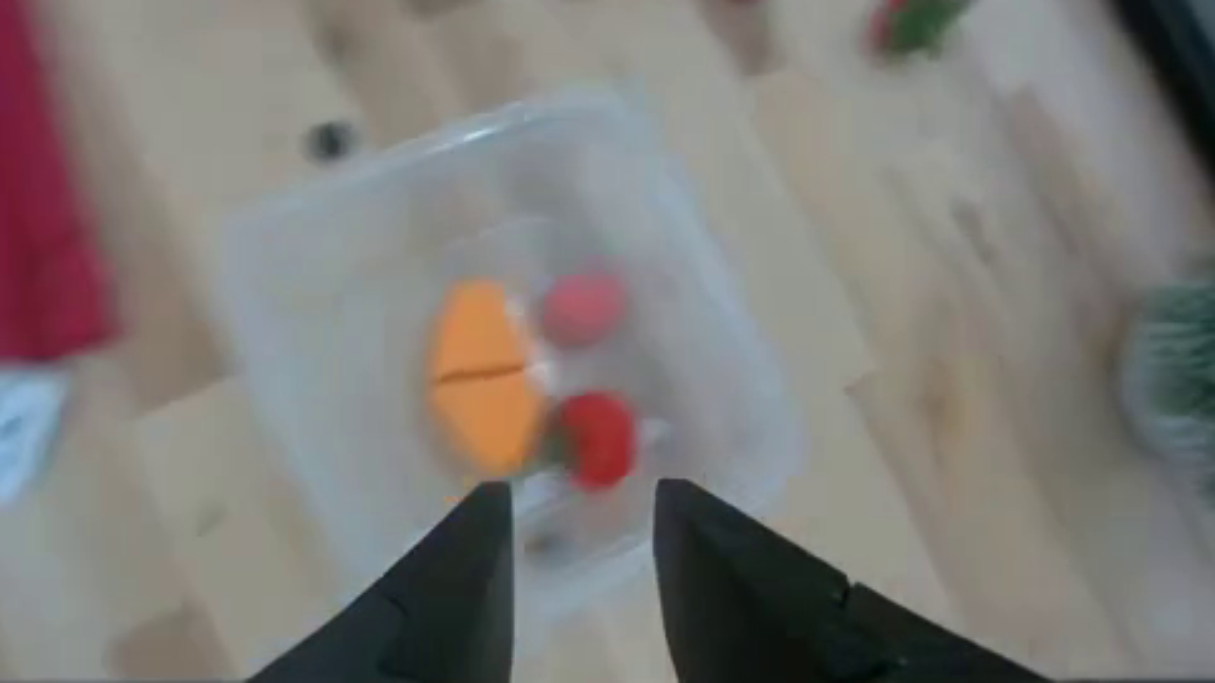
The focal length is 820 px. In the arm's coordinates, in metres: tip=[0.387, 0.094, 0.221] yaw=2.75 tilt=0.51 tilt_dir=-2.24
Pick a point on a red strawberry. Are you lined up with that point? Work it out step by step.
Red strawberry: pixel (596, 424)
Going straight down, the gripper lands at: (445, 487)
Error right in the image ≈ 0.057 m
Error up in the image ≈ 0.025 m
Image right, in the arm's axes = (cos(yaw), sin(yaw)) = (cos(2.75), sin(2.75)) = (-0.924, 0.382)
Image up, in the arm's axes = (-sin(yaw), cos(yaw)) = (-0.382, -0.924)
Move = error right · image right + error up · image up = 0.057 · (-0.924, 0.382) + 0.025 · (-0.382, -0.924) = (-0.062, -0.001) m
Goal = tip + move = (0.387, 0.094) + (-0.062, -0.001) = (0.325, 0.093) m
Length of the move = √((-0.062)² + (-0.001)²) = 0.062 m
Lined up (within 0.02 m)? 0.062 ≥ 0.02, so no
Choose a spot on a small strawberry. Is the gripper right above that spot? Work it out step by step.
Small strawberry: pixel (921, 8)
Going straight down, the gripper lands at: (445, 487)
Error right in the image ≈ 0.220 m
Error up in the image ≈ 0.223 m
Image right, in the arm's axes = (cos(yaw), sin(yaw)) = (cos(2.75), sin(2.75)) = (-0.924, 0.382)
Image up, in the arm's axes = (-sin(yaw), cos(yaw)) = (-0.382, -0.924)
Move = error right · image right + error up · image up = 0.220 · (-0.924, 0.382) + 0.223 · (-0.382, -0.924) = (-0.288, -0.122) m
Goal = tip + move = (0.387, 0.094) + (-0.288, -0.122) = (0.099, -0.028) m
Length of the move = √((-0.288)² + (-0.122)²) = 0.313 m
Lined up (within 0.02 m)? 0.313 ≥ 0.02, so no
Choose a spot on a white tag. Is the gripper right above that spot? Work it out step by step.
White tag: pixel (3, 404)
Going straight down, the gripper lands at: (445, 487)
Error right in the image ≈ -0.170 m
Error up in the image ≈ 0.032 m
Image right, in the arm's axes = (cos(yaw), sin(yaw)) = (cos(2.75), sin(2.75)) = (-0.924, 0.382)
Image up, in the arm's axes = (-sin(yaw), cos(yaw)) = (-0.382, -0.924)
Move = error right · image right + error up · image up = -0.170 · (-0.924, 0.382) + 0.032 · (-0.382, -0.924) = (0.145, -0.095) m
Goal = tip + move = (0.387, 0.094) + (0.145, -0.095) = (0.532, -0.001) m
Length of the move = √(0.145² + (-0.095)²) = 0.173 m
Lined up (within 0.02 m)? 0.173 ≥ 0.02, so no
